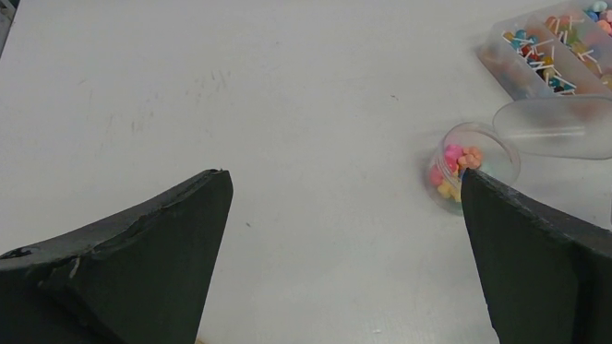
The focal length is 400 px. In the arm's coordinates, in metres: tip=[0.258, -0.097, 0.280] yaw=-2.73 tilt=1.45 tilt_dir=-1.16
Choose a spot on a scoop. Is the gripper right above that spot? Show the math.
Scoop: pixel (580, 125)
Where the gripper would land: (322, 304)
Offset right in the picture ≈ 0.214 m
Offset up in the picture ≈ 0.126 m
Picture right, in the arm's axes = (cos(yaw), sin(yaw)) = (cos(-2.73), sin(-2.73)) = (-0.916, -0.400)
Picture up, in the arm's axes = (-sin(yaw), cos(yaw)) = (0.400, -0.916)
Move = offset right · picture right + offset up · picture up = 0.214 · (-0.916, -0.400) + 0.126 · (0.400, -0.916) = (-0.146, -0.201) m
New position = tip + move = (0.258, -0.097) + (-0.146, -0.201) = (0.112, -0.298) m
Length of the move = √((-0.146)² + (-0.201)²) = 0.248 m
Lined up (within 0.02 m)? 0.248 ≥ 0.02, so no
